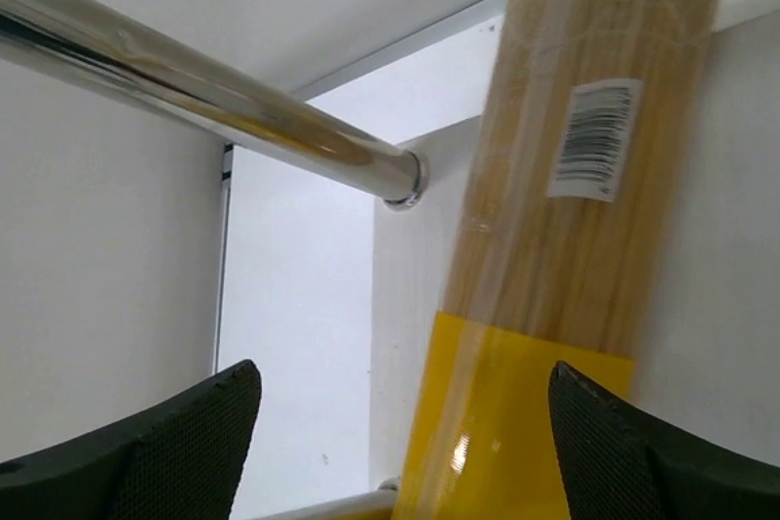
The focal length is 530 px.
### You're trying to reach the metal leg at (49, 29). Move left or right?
left

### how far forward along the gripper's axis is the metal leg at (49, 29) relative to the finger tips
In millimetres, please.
65

